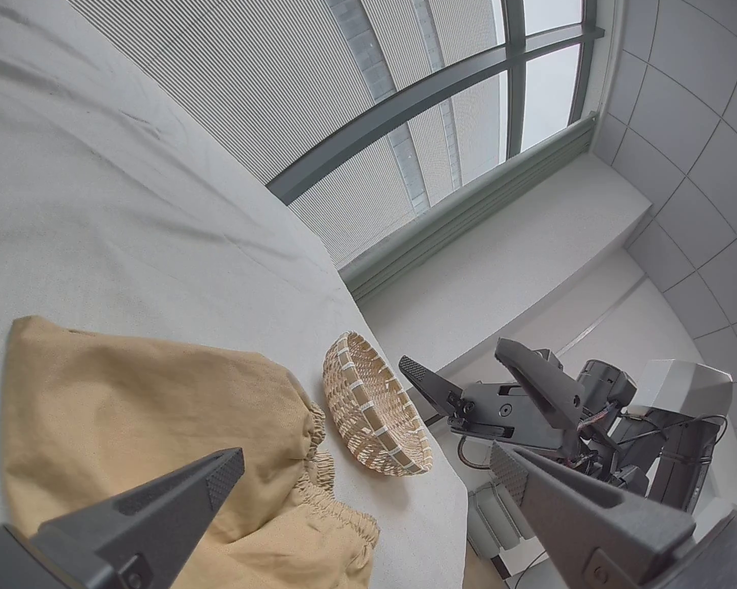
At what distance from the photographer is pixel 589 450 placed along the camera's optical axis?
6.79 inches

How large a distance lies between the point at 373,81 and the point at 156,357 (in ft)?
4.62

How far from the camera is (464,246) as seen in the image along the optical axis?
6.502 feet

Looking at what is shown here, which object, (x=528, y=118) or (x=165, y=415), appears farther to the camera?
(x=528, y=118)

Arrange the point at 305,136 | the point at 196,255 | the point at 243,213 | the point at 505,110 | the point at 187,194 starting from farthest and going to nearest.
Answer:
the point at 505,110
the point at 305,136
the point at 243,213
the point at 187,194
the point at 196,255

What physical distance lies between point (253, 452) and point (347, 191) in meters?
1.39

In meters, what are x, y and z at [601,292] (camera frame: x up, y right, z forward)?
(0.064, 2.284, 2.086)

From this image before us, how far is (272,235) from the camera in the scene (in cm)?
69.8

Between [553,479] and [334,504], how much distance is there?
21.4 centimetres

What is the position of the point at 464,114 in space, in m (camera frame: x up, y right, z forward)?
(1.052, 0.555, 1.326)

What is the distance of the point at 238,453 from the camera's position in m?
0.08

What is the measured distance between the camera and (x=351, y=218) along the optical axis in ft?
5.01

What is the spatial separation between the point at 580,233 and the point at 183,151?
97.86 inches

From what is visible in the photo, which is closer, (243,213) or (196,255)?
(196,255)

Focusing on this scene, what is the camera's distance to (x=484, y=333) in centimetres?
178.2

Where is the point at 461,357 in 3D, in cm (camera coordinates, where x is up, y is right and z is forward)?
(-45.2, 68.0, 183.2)

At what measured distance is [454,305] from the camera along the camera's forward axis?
73.97 inches

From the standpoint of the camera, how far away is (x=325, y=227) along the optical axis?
1.48 metres

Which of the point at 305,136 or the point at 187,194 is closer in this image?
the point at 187,194

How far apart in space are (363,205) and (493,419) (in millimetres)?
1456

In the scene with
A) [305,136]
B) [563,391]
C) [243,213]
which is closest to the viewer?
[563,391]

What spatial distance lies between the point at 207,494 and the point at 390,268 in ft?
6.06

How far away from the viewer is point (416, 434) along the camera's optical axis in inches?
19.17
